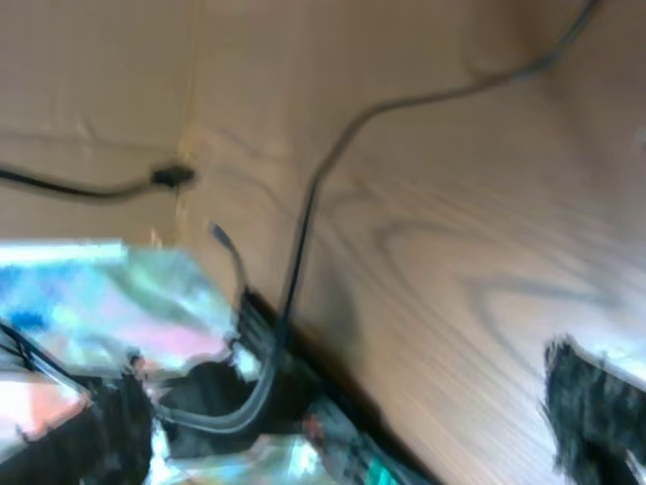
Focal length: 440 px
[INFO] nearer the camera, the spot at (49, 167) or the spot at (623, 63): the spot at (623, 63)
[INFO] measured distance the spot at (277, 408) to the spot at (322, 229): 19.5 centimeters
[INFO] the spot at (98, 334) range from camera: 94.0 centimeters
[INFO] depth offset the spot at (158, 255) relative to the spot at (277, 408): 50.6 centimeters
[INFO] true distance the spot at (158, 255) to the spot at (49, 167): 26.8 centimeters
[INFO] measured depth of the spot at (322, 229): 49.5 centimeters
[INFO] distance camera to the spot at (327, 74): 48.3 centimeters
